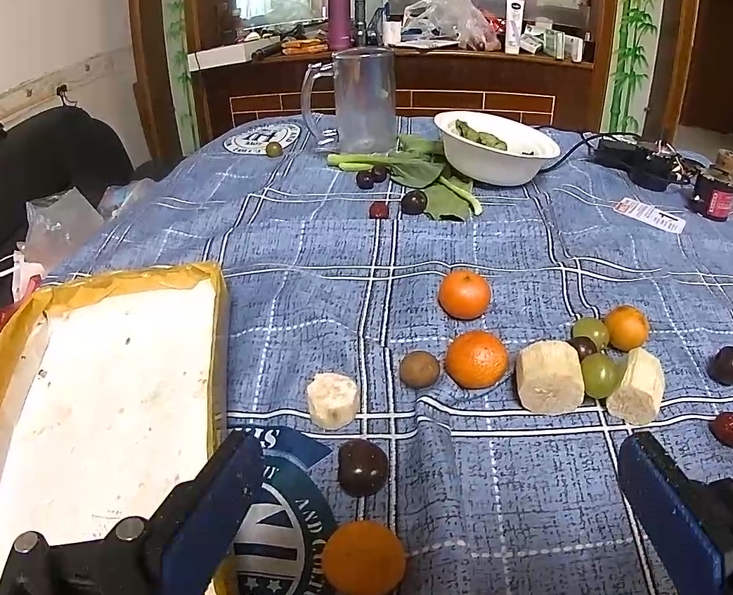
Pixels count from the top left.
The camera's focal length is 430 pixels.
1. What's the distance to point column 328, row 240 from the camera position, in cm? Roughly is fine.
Roughly 39 cm
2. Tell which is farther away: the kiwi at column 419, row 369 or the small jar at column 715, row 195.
The small jar
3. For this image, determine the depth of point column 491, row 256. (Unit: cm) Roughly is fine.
Roughly 36 cm
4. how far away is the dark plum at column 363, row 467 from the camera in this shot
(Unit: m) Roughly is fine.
Roughly 0.20 m
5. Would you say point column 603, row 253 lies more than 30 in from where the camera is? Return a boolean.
False
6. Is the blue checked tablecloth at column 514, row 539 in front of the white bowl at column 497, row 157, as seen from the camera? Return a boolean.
True
